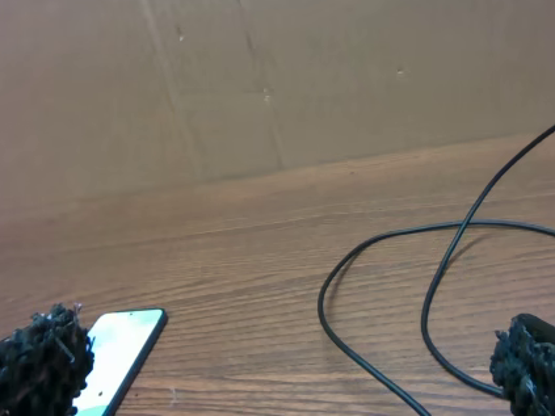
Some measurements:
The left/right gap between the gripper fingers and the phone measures six inches left.
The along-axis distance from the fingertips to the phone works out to nine inches.
